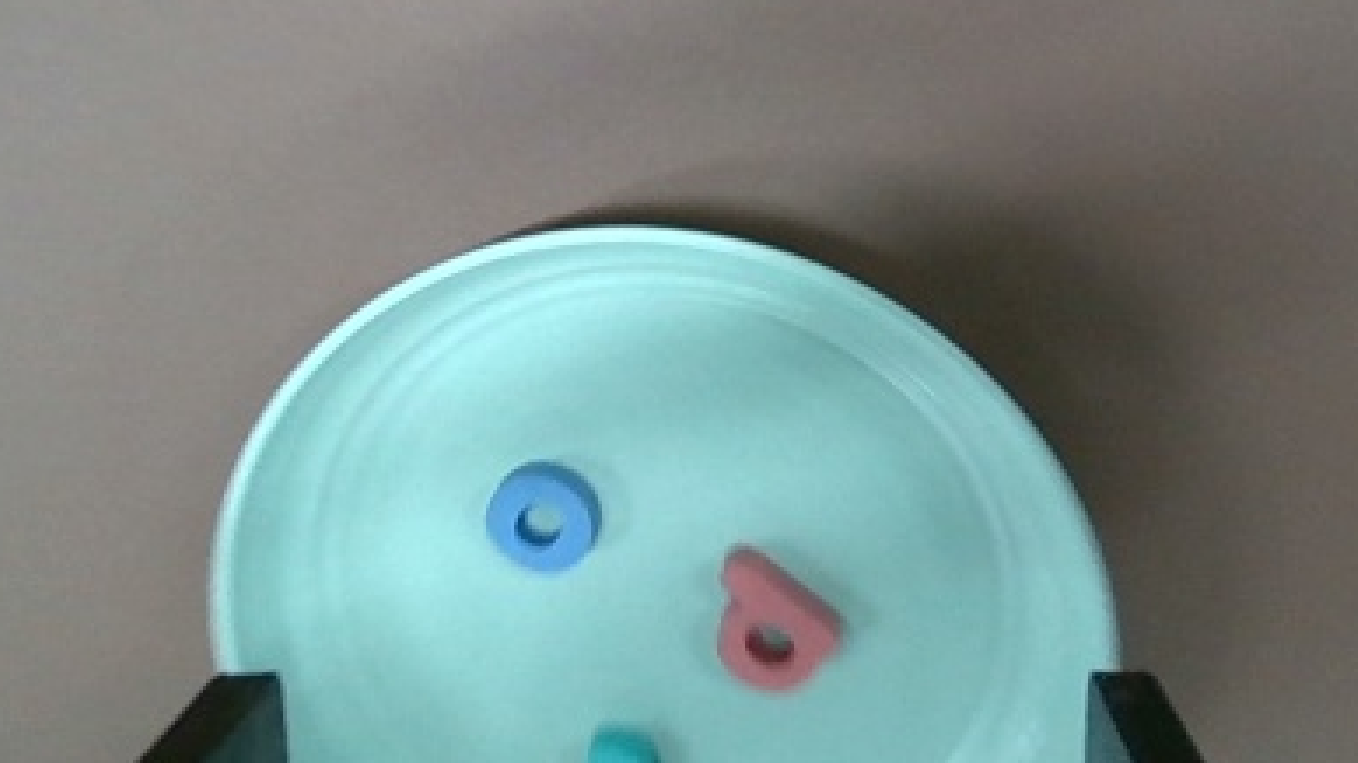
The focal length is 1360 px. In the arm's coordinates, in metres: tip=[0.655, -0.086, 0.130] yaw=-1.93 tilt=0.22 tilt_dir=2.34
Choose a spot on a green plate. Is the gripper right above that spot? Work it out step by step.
Green plate: at (873, 404)
Going straight down, the gripper lands at: (783, 316)
Offset right in the image ~ 0.019 m
Offset up in the image ~ -0.021 m
Image right, in the arm's axes = (cos(yaw), sin(yaw)) = (cos(-1.93), sin(-1.93)) = (-0.352, -0.936)
Image up, in the arm's axes = (-sin(yaw), cos(yaw)) = (0.936, -0.352)
Move = offset right * image right + offset up * image up = 0.019 * (-0.352, -0.936) + (-0.021) * (0.936, -0.352) = (-0.026, -0.010) m
Target = tip + move = (0.655, -0.086) + (-0.026, -0.010) = (0.629, -0.096) m
Length of the move = sqrt((-0.026)**2 + (-0.010)**2) = 0.028 m
Lined up (within 0.02 m)? 0.028 >= 0.02, so no
